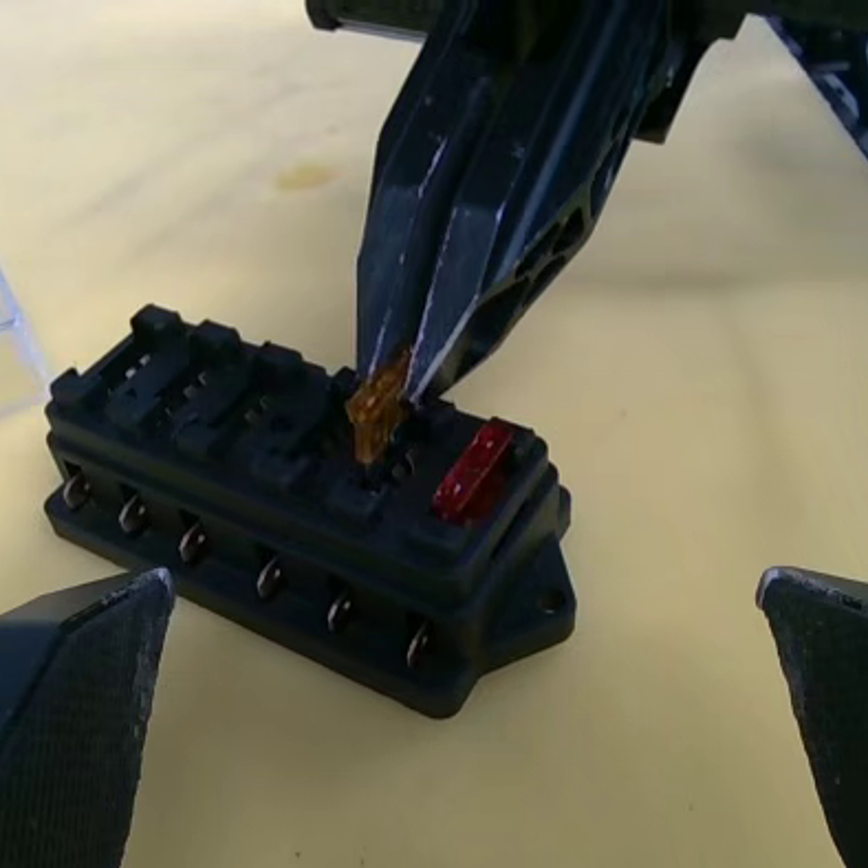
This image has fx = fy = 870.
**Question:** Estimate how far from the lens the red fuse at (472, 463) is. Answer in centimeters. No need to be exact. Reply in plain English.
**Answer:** The red fuse at (472, 463) appears at a camera distance of 13 centimeters.

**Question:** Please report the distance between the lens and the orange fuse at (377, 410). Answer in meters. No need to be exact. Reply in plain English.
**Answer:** The range from the camera to the orange fuse at (377, 410) is 0.13 meters.

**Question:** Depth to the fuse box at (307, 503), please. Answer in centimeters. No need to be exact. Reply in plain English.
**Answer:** From where the picture was taken, the fuse box at (307, 503) is about 14 centimeters away.

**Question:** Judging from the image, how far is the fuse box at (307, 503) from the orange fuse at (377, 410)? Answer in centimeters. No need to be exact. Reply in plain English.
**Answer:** The Euclidean distance from the fuse box at (307, 503) to the orange fuse at (377, 410) measures 2 centimeters.

